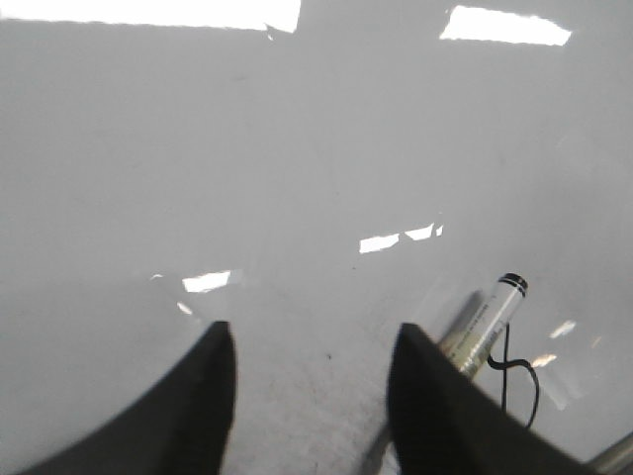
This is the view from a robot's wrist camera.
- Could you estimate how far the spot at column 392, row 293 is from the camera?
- 23.9 cm, roughly.
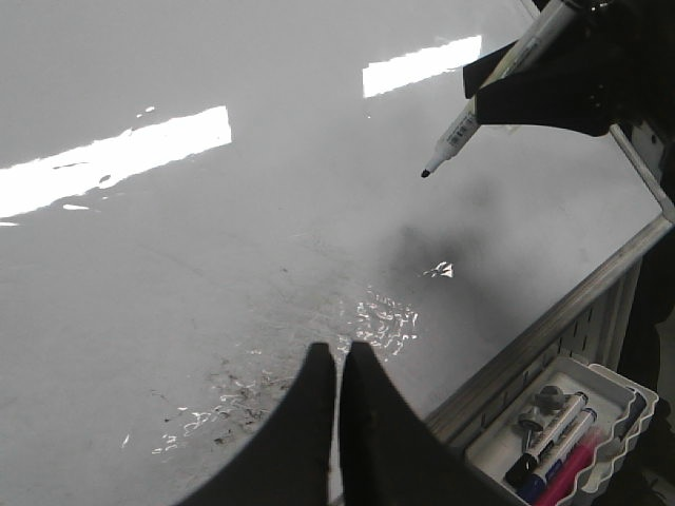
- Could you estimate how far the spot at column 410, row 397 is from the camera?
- 32.8 cm, roughly.
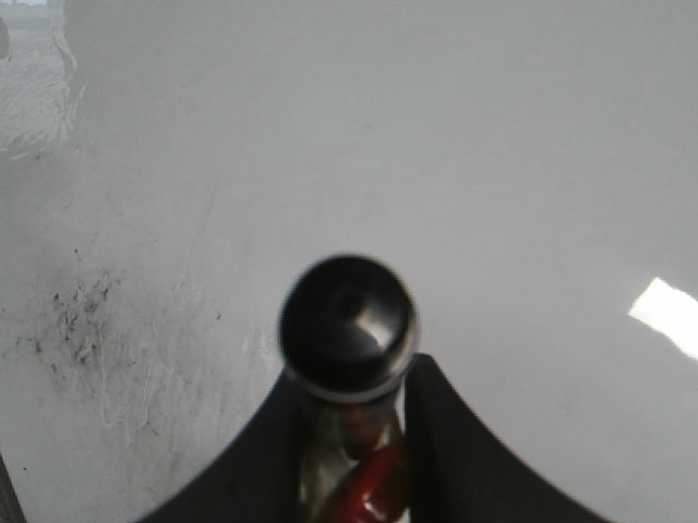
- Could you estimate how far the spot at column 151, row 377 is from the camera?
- 26.1 cm, roughly.
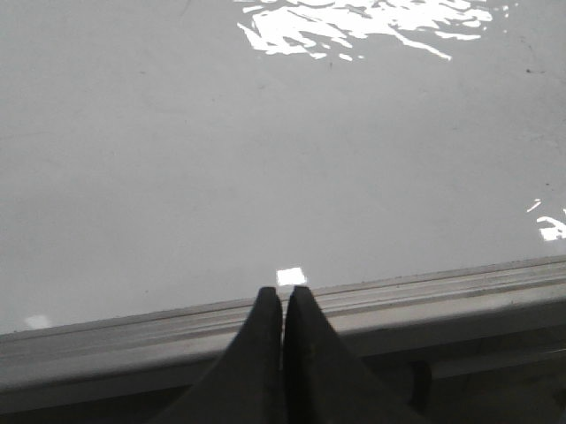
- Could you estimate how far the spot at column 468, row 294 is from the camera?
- 17.6 cm, roughly.
